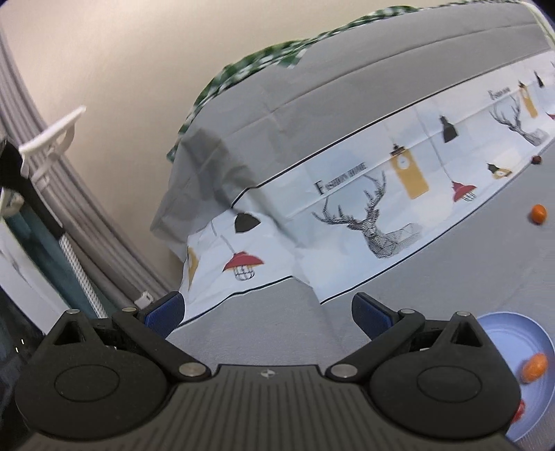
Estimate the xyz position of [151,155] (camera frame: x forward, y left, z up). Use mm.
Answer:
(698, 358, 229)

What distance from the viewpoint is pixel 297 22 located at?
550 millimetres

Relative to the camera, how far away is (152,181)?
0.735 metres

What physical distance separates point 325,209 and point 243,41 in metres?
0.521

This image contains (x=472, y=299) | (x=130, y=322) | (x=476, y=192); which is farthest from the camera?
(x=476, y=192)

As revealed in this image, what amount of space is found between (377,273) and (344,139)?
289 mm

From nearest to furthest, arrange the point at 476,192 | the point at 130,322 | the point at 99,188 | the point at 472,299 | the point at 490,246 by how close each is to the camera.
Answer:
1. the point at 130,322
2. the point at 472,299
3. the point at 490,246
4. the point at 476,192
5. the point at 99,188

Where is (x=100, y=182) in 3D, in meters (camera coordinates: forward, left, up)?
(0.717, 0.565, 0.165)

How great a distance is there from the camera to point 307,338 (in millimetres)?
293

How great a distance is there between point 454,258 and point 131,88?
914 mm

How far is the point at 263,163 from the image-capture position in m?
0.522

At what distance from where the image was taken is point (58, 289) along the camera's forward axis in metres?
0.554

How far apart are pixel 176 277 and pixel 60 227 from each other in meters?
0.506

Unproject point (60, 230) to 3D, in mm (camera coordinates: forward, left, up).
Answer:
(426, 456, 4)

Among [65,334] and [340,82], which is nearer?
[65,334]

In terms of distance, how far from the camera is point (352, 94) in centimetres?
48.7

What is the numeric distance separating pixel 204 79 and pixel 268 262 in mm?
542

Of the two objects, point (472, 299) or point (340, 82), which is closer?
point (472, 299)

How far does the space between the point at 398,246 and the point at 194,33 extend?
76.5 centimetres

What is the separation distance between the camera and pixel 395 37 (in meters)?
0.440

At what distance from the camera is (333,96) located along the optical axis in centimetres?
49.1

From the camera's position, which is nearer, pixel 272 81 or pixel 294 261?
pixel 294 261

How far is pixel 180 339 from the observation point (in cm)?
32.1
